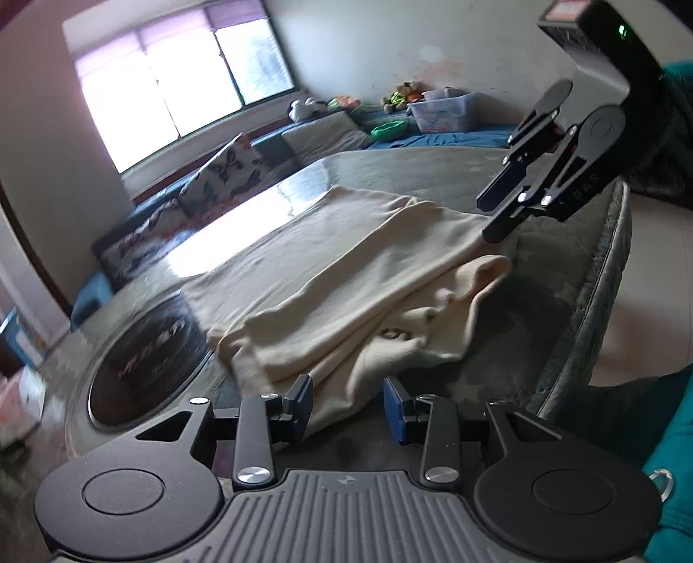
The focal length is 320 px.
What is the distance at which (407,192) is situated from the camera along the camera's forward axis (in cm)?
40.9

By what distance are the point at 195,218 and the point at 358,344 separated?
1963mm

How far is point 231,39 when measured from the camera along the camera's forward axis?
2.209m

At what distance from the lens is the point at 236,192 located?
188.7cm

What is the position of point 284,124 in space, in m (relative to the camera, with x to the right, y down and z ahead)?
(-0.562, -1.612, 2.508)

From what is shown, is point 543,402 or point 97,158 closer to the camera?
point 543,402

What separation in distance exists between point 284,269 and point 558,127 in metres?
0.289

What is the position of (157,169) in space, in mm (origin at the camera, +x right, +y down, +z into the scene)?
(-1594, -1135, 2189)

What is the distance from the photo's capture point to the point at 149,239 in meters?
1.619

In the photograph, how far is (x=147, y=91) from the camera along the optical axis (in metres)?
1.950

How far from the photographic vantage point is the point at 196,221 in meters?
1.821

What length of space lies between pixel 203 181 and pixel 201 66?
5.127 feet

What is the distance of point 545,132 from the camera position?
0.602ft

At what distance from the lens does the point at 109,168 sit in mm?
1517

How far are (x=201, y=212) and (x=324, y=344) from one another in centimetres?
194.7

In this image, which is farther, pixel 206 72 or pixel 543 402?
pixel 206 72

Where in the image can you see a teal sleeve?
(676, 472)

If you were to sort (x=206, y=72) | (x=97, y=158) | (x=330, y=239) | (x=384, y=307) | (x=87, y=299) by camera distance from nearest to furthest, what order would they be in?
1. (x=384, y=307)
2. (x=330, y=239)
3. (x=87, y=299)
4. (x=97, y=158)
5. (x=206, y=72)
